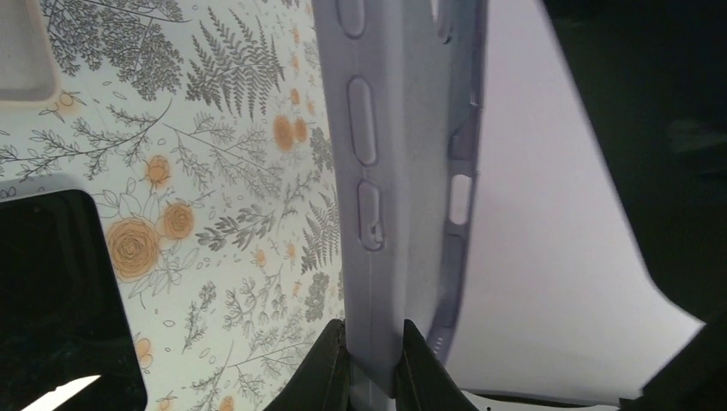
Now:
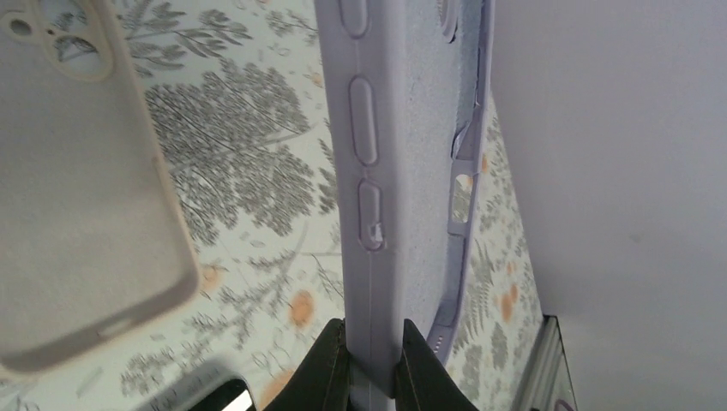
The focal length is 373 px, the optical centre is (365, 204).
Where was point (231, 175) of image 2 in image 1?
[98, 24]
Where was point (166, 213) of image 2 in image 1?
[24, 25]
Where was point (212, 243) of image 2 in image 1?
[72, 74]
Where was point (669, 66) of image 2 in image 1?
[488, 74]
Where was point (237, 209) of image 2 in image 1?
[102, 56]
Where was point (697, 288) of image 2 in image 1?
[498, 251]
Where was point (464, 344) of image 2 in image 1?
[312, 268]
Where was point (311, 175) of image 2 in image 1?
[181, 61]
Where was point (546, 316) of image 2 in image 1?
hidden
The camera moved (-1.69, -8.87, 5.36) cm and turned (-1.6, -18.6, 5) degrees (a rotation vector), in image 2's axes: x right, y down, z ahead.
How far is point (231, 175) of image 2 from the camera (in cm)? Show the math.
Same point in image 1: (98, 24)
Lens distortion: small
Without the rotation = (98, 24) rotated by (1.6, 18.6, -5) degrees = (237, 56)
Shift in y = 56 - 175 = -119 px
Pixels from centre = 56 - 204 = -148 px
Depth = (focal length * move down - pixels from centre * move ahead) / shift = (373 * (-8.87) - (-148) * 5.36) / (-119) = (-3308.51 - (-793.28)) / (-119) = -2515.23 / (-119) = 21.1 cm
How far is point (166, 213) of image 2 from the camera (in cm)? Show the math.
Same point in image 1: (24, 25)
Lens distortion: small
Without the rotation = (24, 25) rotated by (1.6, 18.6, -5) degrees = (187, 69)
Shift in y = 69 - 213 = -144 px
Pixels from centre = 69 - 204 = -135 px
Depth = (focal length * move down - pixels from centre * move ahead) / shift = (373 * (-8.87) - (-135) * 5.36) / (-144) = (-3308.51 - (-723.6)) / (-144) = -2584.91 / (-144) = 18.0 cm
